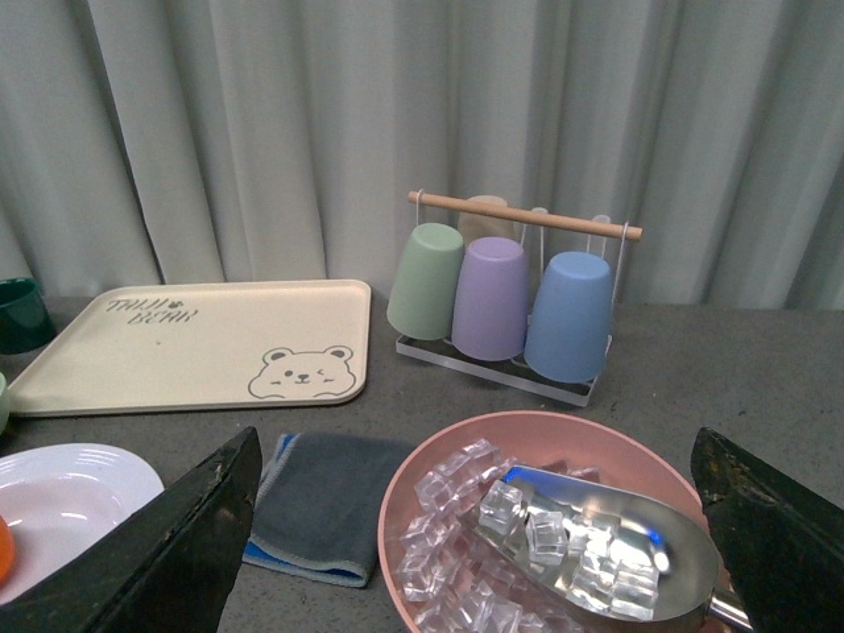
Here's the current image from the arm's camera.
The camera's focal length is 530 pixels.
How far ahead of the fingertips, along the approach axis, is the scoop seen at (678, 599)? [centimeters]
It's 8.7 cm.
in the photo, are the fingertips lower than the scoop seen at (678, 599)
No.
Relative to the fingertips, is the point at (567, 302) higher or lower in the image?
In the image, the point at (567, 302) appears higher than the fingertips.
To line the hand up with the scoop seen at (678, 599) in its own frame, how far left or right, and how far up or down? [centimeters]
It's 12.5 cm right and 19.0 cm down.
